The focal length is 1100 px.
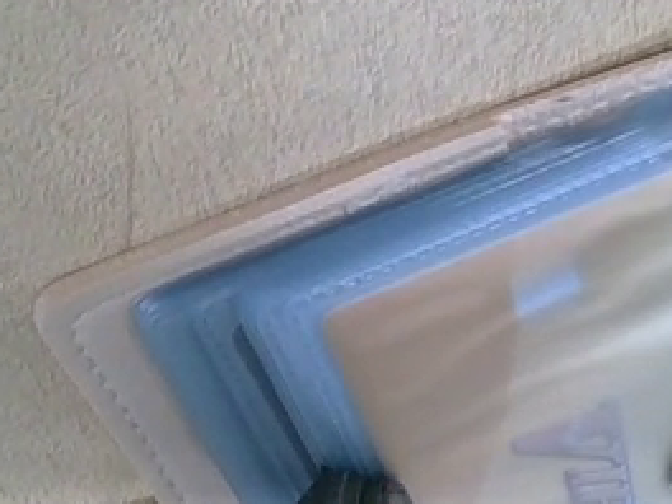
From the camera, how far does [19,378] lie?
0.135 m

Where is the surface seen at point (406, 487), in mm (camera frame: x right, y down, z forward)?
(10, 33, 149)

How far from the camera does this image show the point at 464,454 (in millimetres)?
148

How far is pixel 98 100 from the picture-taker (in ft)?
0.376

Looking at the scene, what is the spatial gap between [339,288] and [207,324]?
0.017 m

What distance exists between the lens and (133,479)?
5.88 inches

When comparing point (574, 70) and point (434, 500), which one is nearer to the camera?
point (574, 70)

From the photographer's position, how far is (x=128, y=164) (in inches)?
4.73

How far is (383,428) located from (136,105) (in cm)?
5.3

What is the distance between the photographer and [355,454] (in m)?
0.145

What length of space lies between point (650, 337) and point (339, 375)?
0.041 metres

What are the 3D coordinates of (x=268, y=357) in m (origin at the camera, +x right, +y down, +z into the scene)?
(-0.008, 0.013, 0.135)

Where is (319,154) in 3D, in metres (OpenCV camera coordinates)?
(-0.002, -0.011, 0.125)

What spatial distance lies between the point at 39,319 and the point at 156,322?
1.3 cm

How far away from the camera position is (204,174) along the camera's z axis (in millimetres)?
123

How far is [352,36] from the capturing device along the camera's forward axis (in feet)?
0.384

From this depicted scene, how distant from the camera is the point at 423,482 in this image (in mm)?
150

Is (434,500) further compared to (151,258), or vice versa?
(434,500)

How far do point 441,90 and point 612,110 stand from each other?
2.1 cm

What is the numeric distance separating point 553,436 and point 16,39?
0.086 m
